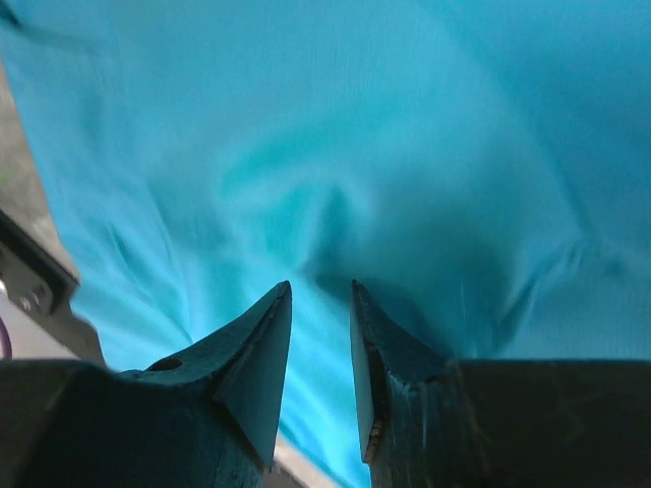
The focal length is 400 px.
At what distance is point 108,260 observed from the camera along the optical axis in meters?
0.238

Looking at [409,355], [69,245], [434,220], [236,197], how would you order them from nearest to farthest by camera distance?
[409,355], [434,220], [236,197], [69,245]

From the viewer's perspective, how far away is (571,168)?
3.93 inches

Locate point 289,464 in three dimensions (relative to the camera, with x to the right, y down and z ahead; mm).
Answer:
(-33, 167, 298)

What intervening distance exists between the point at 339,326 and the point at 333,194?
0.219 feet

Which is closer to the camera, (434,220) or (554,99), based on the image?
(554,99)

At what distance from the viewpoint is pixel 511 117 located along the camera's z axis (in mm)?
100

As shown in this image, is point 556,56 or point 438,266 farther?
point 438,266

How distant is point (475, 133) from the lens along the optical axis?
0.106 metres

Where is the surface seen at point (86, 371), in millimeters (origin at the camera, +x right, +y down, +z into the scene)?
(-21, 11, 34)

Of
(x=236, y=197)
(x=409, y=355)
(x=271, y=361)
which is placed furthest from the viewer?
(x=236, y=197)

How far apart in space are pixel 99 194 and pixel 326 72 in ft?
0.501

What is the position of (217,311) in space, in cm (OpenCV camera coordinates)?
(-6.2, 3.7, 21.2)

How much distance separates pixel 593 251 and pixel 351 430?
0.168 metres

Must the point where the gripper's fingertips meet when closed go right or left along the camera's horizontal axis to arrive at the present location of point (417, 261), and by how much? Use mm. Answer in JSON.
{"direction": "right", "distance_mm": 34}

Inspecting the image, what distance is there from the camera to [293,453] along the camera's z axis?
286mm

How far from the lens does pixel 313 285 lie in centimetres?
16.8

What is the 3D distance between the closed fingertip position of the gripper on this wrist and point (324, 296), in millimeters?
21

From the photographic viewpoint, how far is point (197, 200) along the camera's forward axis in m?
0.173

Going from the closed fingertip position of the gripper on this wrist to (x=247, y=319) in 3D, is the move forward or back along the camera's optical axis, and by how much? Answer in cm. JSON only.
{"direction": "back", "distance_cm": 4.5}

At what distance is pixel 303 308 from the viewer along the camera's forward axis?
7.14 inches

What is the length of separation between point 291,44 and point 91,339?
1.028 feet

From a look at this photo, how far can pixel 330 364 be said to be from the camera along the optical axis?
0.197 meters

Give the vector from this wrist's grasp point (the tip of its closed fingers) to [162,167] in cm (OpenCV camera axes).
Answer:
(-6.9, -5.1, 2.2)

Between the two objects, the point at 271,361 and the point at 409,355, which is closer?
the point at 409,355

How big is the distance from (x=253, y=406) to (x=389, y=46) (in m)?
0.093

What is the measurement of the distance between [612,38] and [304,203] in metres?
0.098
